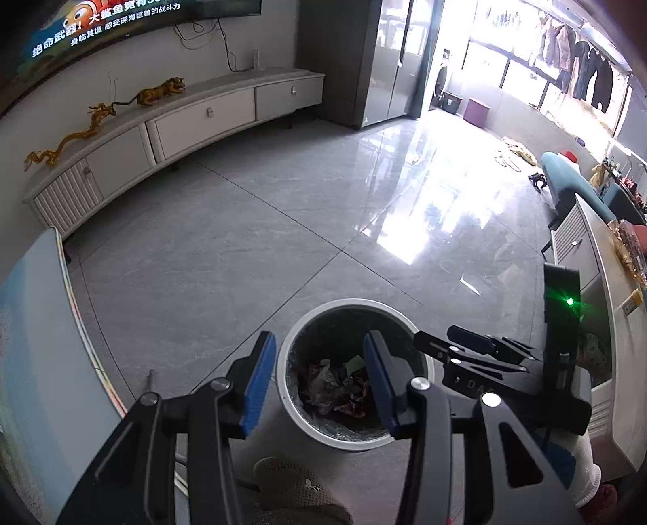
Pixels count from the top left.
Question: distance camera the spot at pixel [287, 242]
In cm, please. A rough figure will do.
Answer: 84

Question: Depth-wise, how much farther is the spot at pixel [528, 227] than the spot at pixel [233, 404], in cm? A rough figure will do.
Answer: 105

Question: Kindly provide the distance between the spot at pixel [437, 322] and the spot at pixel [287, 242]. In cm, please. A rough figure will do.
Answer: 56

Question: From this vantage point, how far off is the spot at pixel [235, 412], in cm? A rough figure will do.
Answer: 7

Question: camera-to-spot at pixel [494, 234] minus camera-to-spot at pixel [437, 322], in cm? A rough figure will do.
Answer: 31

